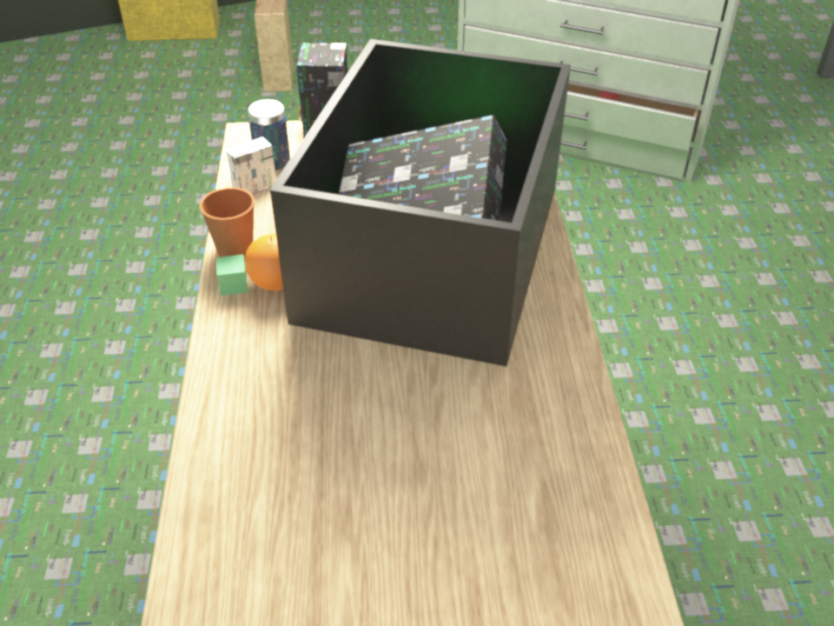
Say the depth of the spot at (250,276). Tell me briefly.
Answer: Roughly 124 centimetres.
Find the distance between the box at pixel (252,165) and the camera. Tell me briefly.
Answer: 141 centimetres or so.
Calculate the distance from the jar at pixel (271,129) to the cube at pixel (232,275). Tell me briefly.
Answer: About 30 centimetres.
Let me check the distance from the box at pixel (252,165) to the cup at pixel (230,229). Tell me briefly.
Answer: Somewhere around 18 centimetres.
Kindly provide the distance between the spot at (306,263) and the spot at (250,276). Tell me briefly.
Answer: Just about 14 centimetres.
